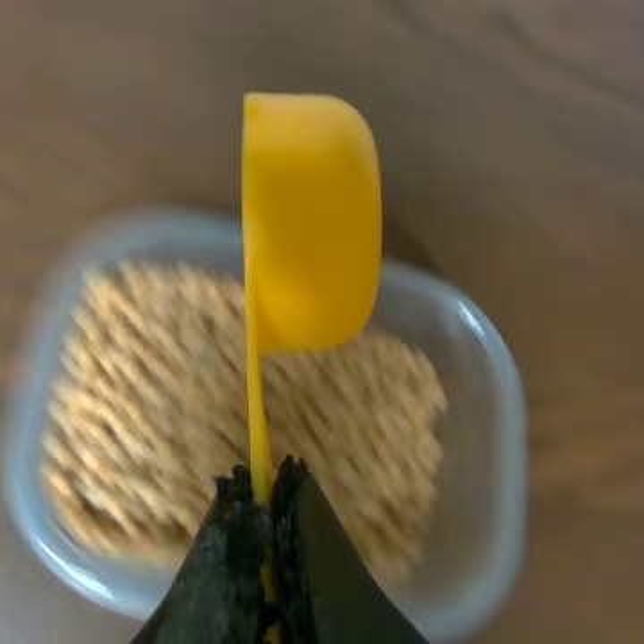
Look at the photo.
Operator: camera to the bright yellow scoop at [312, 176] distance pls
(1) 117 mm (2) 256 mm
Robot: (1)
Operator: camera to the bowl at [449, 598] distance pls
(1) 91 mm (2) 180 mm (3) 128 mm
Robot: (2)
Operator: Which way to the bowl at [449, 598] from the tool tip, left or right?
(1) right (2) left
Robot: (1)
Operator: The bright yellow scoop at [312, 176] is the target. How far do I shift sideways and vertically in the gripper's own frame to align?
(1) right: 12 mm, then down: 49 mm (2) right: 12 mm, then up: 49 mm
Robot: (2)
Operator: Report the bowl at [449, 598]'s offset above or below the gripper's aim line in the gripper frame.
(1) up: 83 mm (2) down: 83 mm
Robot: (2)
